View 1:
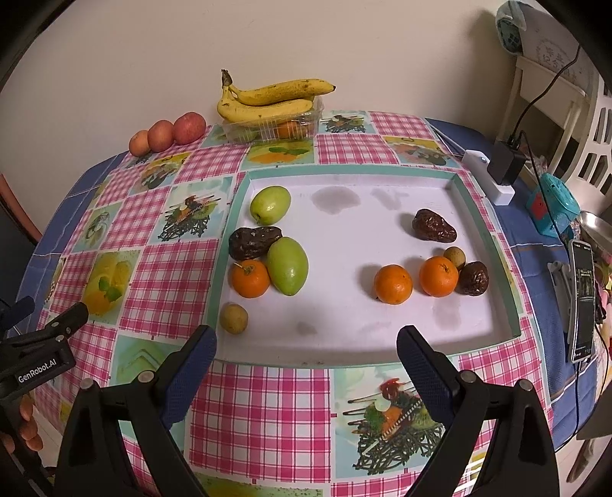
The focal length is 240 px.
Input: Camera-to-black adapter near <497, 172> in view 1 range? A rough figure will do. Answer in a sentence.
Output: The black adapter near <497, 172> in view 1 appears at a camera distance of 252 mm.
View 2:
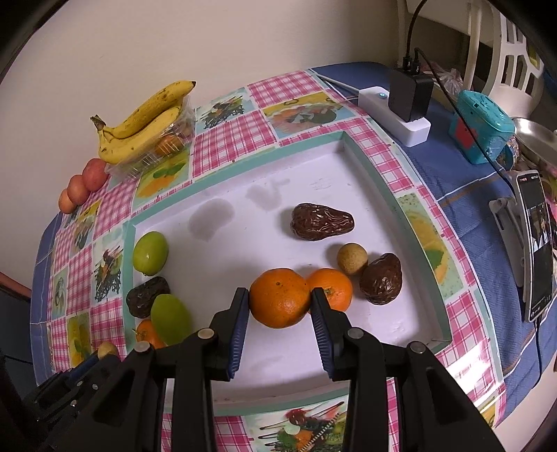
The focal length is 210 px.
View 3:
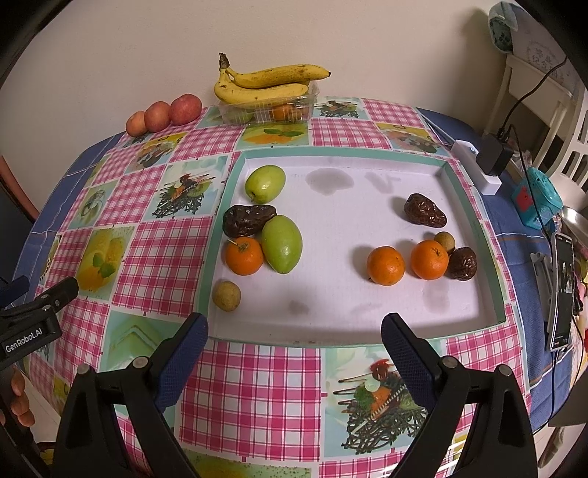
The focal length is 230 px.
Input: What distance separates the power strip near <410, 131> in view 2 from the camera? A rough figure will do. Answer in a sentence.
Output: From the lens, the power strip near <410, 131> in view 2 is about 200 mm away.
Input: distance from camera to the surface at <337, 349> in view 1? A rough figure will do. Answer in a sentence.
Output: From the lens, the surface at <337, 349> in view 1 is about 190 mm away.
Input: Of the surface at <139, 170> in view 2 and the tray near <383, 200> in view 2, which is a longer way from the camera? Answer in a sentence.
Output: Between the surface at <139, 170> in view 2 and the tray near <383, 200> in view 2, the one lying at greater depth is the surface at <139, 170> in view 2.
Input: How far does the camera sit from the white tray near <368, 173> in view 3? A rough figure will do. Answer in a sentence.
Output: From the lens, the white tray near <368, 173> in view 3 is about 274 mm away.
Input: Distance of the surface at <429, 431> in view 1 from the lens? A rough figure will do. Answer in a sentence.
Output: The range from the camera to the surface at <429, 431> in view 1 is 140 mm.
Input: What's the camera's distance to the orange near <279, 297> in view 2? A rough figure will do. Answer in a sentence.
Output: The picture puts the orange near <279, 297> in view 2 at a depth of 104 mm.
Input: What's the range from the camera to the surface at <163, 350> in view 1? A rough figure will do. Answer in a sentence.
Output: The surface at <163, 350> in view 1 has a depth from the camera of 196 mm.
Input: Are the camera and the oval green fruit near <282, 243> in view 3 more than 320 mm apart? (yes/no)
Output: no
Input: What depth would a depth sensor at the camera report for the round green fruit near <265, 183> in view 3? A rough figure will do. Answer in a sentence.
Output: The round green fruit near <265, 183> in view 3 lies at roughly 229 mm from the camera.
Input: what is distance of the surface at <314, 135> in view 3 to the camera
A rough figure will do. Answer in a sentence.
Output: The camera's distance to the surface at <314, 135> in view 3 comes out to 324 mm.
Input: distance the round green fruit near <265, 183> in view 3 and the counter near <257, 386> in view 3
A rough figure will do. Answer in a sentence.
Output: Between the round green fruit near <265, 183> in view 3 and the counter near <257, 386> in view 3, the distance is 196 mm.
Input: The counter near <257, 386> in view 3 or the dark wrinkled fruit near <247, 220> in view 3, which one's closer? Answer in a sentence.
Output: Of the two, the dark wrinkled fruit near <247, 220> in view 3 and the counter near <257, 386> in view 3, the one nearest the camera is the counter.
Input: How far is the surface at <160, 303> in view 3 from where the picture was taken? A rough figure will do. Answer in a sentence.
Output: The distance from the camera to the surface at <160, 303> in view 3 is 204 mm.
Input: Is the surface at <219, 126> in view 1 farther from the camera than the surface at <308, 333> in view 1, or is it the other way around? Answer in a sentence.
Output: Comparing how far the surface at <219, 126> in view 1 and the surface at <308, 333> in view 1 are from the camera, the farther is the surface at <219, 126> in view 1.
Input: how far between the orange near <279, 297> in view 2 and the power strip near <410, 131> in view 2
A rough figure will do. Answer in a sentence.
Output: The orange near <279, 297> in view 2 and the power strip near <410, 131> in view 2 sit about 248 mm from each other.
